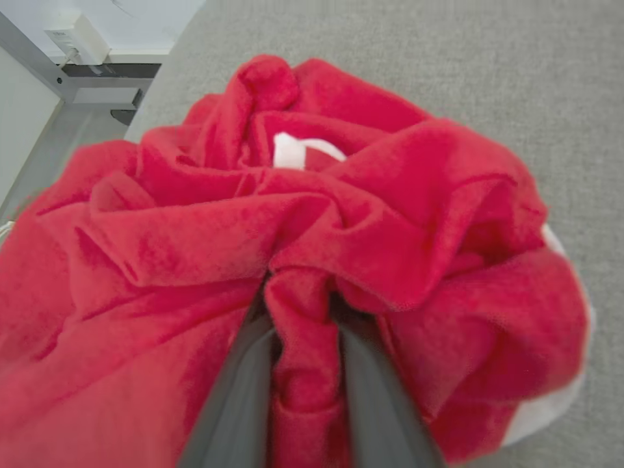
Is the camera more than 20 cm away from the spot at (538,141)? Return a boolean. false
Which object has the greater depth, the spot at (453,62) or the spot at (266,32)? Between the spot at (453,62) and the spot at (266,32), the more distant from the lens is the spot at (266,32).
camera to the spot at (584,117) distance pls The distance from the camera to the spot at (584,117) is 11.9 cm.
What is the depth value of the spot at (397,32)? The spot at (397,32) has a depth from the camera of 16.4 cm.
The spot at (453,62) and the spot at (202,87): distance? The spot at (453,62) and the spot at (202,87) are 14.1 cm apart.
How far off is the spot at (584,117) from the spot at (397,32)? Between the spot at (397,32) and the spot at (584,117), the distance is 9.6 cm.
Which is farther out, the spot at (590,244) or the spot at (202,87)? Checking the spot at (590,244) against the spot at (202,87), the farther from the camera turns out to be the spot at (202,87).
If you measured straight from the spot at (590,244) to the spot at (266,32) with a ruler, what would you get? A straight line from the spot at (590,244) to the spot at (266,32) would be 20.4 cm long.
